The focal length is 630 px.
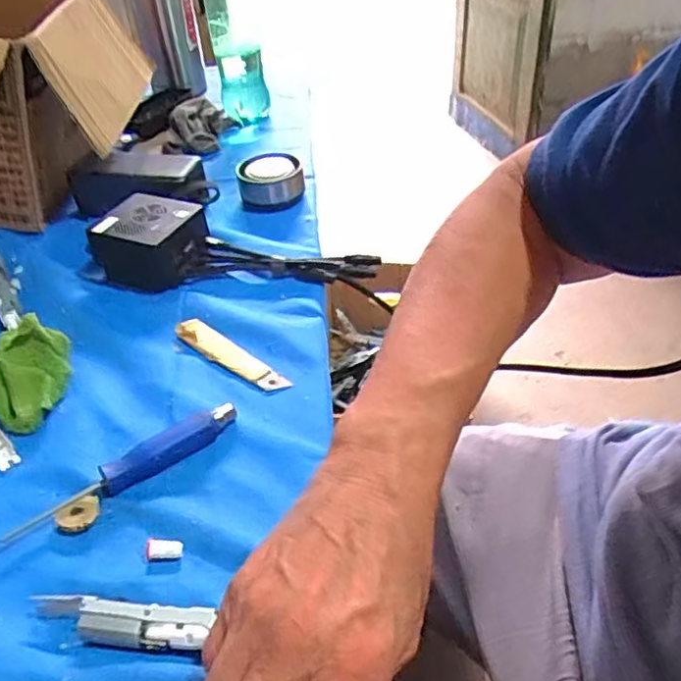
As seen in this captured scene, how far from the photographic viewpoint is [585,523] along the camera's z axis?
1.391ft

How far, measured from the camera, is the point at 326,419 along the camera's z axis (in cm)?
42.3

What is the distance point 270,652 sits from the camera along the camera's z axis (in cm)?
23.6

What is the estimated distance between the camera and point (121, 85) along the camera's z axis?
63.6 cm

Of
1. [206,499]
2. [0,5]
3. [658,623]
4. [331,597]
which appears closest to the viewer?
[331,597]

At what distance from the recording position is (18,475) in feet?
1.314

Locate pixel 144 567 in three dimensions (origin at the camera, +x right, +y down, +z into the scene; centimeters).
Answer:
(-10.7, 12.5, 34.4)

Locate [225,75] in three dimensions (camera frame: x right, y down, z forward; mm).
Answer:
(-145, -334, 794)

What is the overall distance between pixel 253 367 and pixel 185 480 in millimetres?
102

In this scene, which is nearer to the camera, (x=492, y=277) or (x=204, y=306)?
(x=492, y=277)

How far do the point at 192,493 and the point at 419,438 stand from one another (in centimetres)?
16.5

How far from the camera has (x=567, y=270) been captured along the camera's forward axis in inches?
15.87

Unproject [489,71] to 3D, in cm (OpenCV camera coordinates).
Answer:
(43.9, -79.6, 186.5)

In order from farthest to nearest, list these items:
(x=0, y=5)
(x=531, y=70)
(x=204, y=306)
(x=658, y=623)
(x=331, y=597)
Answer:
(x=531, y=70)
(x=0, y=5)
(x=204, y=306)
(x=658, y=623)
(x=331, y=597)

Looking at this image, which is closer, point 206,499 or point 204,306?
point 206,499

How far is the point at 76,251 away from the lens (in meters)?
0.586

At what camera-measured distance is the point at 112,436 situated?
1.364 ft

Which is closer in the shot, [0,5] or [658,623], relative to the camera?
[658,623]

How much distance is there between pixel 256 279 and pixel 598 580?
34.4 centimetres

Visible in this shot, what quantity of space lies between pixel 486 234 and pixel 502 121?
5.428 feet

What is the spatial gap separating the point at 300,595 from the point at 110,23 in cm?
64.1

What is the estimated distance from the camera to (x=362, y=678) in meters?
0.228

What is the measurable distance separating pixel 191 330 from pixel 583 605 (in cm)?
33.2
